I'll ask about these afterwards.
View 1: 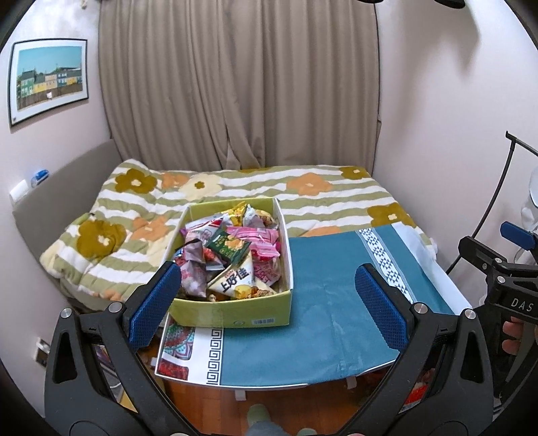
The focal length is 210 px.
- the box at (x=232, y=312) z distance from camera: 312 millimetres
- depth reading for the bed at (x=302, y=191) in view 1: 1192 millimetres
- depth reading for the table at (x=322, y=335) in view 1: 341 millimetres
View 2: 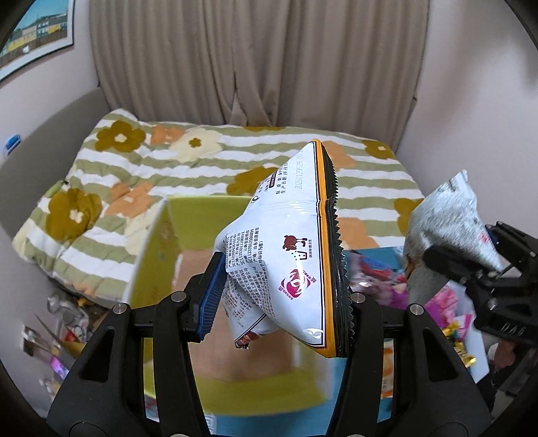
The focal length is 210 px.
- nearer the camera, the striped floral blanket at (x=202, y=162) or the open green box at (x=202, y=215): The open green box
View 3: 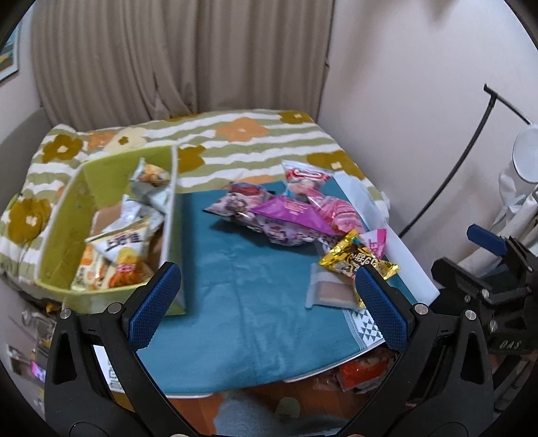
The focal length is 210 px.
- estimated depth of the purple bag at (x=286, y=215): 331 millimetres
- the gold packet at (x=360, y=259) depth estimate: 282 millimetres
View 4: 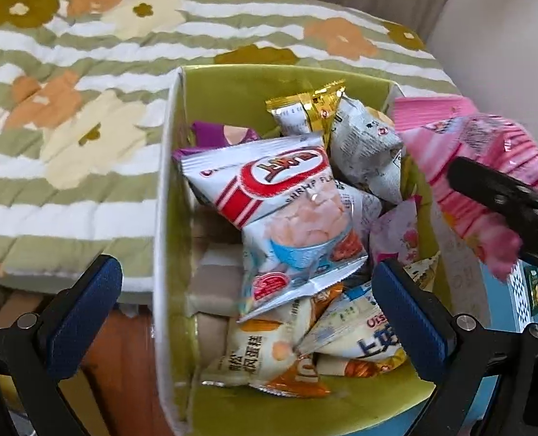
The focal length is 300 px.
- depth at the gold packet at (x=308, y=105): 267 millimetres
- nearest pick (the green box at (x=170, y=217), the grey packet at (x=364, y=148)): The green box
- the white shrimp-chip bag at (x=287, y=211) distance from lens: 174 millimetres
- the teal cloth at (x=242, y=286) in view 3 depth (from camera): 322 millimetres
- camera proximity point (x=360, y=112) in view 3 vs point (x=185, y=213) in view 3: Point (x=185, y=213) in view 3
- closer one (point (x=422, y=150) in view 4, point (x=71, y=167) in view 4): Point (x=422, y=150) in view 4
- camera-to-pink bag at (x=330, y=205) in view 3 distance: 369 millimetres
